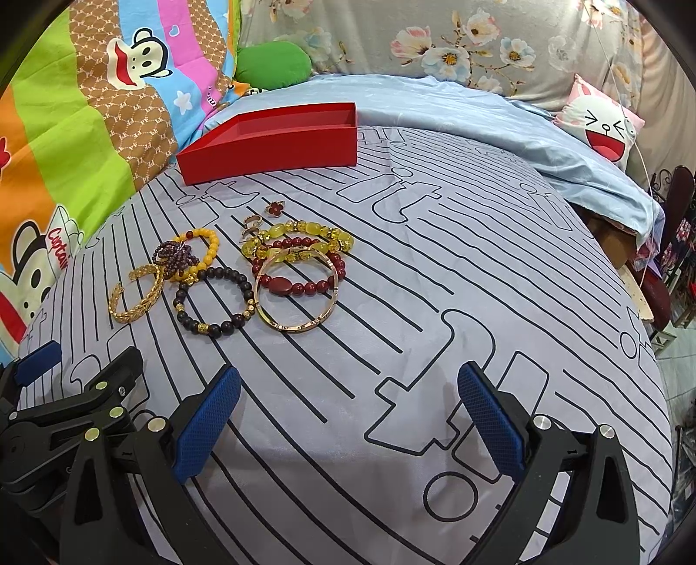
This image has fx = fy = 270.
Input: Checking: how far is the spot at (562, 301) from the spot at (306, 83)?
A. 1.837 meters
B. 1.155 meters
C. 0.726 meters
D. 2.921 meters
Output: B
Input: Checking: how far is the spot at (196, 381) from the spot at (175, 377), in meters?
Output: 0.016 meters
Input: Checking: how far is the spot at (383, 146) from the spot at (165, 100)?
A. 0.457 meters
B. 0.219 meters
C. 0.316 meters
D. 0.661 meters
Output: A
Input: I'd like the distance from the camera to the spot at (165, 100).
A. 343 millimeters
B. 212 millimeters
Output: A
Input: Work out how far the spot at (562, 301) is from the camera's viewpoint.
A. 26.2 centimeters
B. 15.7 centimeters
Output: B
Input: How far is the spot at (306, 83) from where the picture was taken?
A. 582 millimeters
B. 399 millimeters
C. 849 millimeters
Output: C
